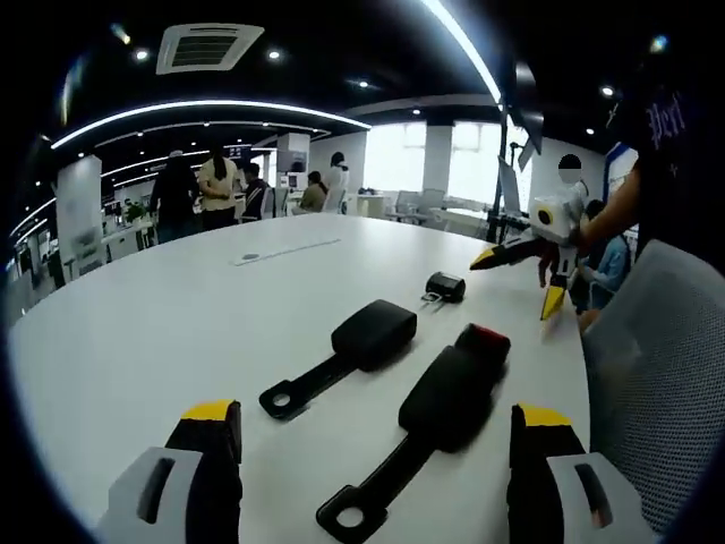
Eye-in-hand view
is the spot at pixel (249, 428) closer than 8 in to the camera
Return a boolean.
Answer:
true
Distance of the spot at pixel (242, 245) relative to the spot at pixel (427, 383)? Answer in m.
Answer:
roughly 0.579 m
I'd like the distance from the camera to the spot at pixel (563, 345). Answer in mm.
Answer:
roughly 225 mm
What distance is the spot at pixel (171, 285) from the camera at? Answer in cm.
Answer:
roughly 32.1 cm
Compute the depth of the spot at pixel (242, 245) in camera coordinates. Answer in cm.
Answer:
roughly 55.3 cm
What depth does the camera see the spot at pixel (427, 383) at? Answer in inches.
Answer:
roughly 5.9 in
